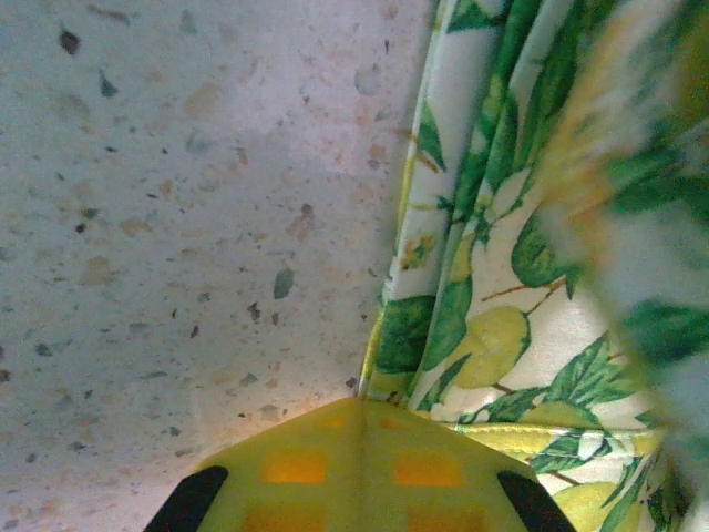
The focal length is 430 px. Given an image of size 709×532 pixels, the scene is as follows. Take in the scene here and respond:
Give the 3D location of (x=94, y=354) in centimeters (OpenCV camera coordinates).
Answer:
(-3.8, 1.3, 6.3)

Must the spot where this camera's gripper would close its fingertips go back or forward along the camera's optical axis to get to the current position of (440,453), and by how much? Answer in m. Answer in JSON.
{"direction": "back", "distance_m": 0.025}

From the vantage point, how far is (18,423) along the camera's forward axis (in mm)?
63

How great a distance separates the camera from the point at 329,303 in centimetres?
7.6

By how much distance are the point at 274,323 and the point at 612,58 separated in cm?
7.3

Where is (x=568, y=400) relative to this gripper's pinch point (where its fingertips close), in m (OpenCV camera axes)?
(0.053, 0.000, 0.016)

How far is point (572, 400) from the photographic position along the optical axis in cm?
10.9

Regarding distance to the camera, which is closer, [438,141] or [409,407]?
[438,141]

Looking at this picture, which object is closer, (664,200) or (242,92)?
(242,92)

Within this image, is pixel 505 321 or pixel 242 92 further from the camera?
pixel 505 321

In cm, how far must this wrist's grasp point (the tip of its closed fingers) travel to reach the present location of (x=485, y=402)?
2.9

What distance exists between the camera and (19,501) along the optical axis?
0.07 m

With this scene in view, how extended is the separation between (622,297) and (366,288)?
0.199 feet

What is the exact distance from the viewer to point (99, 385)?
0.07 metres

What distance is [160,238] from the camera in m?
0.06

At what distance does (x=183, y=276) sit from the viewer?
0.06 m

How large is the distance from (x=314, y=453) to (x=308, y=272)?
29 millimetres

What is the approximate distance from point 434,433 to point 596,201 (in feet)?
0.18

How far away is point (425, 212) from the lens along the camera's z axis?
0.237ft

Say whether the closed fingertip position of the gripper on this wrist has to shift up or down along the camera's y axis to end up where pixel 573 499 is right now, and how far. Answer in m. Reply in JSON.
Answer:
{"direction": "down", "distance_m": 0.041}

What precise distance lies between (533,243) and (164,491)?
0.09m

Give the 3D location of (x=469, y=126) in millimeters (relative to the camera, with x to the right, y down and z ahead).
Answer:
(18, -22, 67)

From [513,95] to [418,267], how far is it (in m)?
0.03

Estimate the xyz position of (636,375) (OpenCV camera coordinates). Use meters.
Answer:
(0.072, 0.028, 0.109)

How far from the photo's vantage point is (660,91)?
0.253 ft
